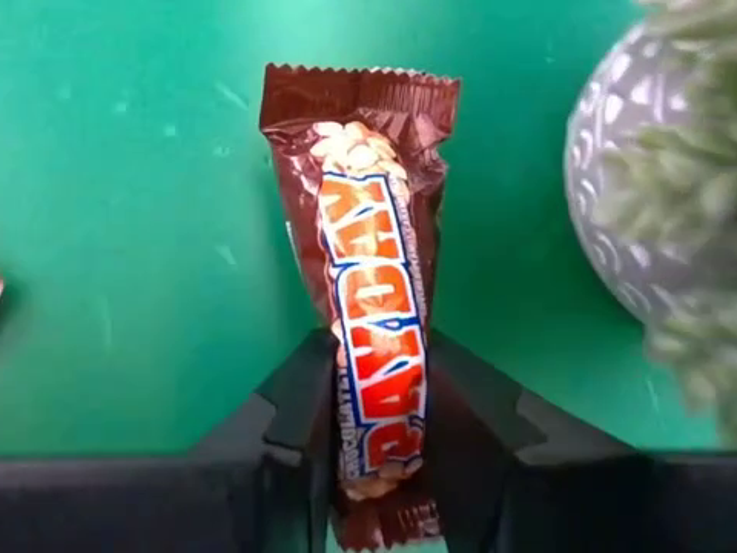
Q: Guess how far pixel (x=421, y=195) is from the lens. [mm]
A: 98mm
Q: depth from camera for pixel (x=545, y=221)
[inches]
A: 5.5in
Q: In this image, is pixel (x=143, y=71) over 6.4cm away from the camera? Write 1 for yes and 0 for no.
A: 1
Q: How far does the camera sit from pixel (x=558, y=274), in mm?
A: 138mm
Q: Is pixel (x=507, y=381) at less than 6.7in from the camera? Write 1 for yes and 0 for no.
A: 1
